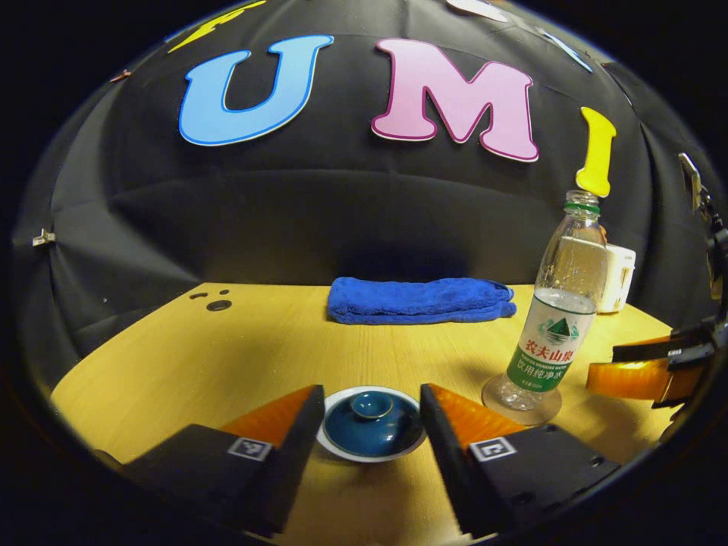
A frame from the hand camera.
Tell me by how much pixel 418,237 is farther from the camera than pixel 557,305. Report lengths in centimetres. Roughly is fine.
31
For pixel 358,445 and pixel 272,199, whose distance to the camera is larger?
pixel 272,199
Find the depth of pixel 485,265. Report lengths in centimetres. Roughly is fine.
48
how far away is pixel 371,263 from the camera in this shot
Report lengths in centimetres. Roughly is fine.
48
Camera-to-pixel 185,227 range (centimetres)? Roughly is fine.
41
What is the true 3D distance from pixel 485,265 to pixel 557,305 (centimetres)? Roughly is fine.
37
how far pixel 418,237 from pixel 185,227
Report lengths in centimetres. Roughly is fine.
50
